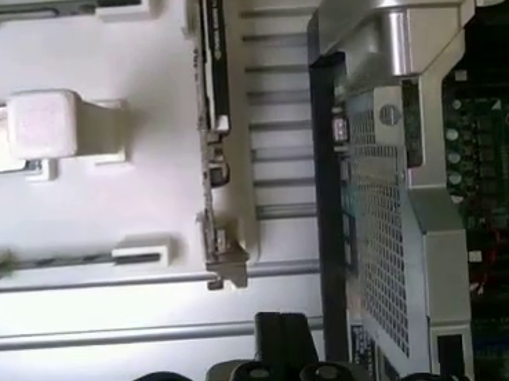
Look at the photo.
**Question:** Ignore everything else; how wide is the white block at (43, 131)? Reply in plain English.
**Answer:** The real width of the white block at (43, 131) is roughly 29 mm.

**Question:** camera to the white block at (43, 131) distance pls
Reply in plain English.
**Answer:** Looking through the camera, the white block at (43, 131) is about 225 mm away.

